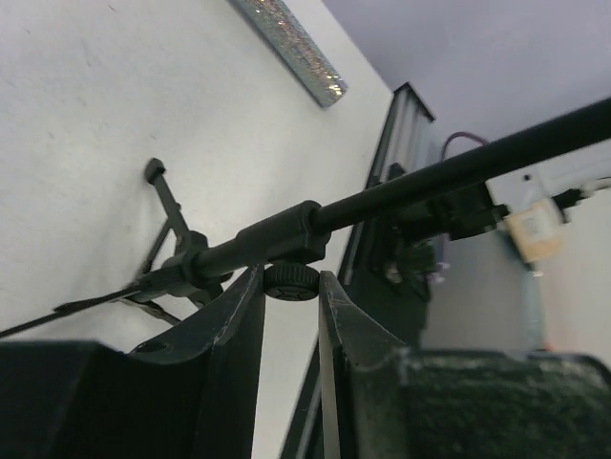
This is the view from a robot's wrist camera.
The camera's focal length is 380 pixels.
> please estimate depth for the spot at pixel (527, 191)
372 mm
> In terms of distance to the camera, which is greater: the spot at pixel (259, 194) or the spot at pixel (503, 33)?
the spot at pixel (503, 33)
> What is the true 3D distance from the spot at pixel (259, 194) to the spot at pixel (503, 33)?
492 mm
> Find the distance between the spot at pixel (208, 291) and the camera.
207 mm
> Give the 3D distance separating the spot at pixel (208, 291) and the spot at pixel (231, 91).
244 mm
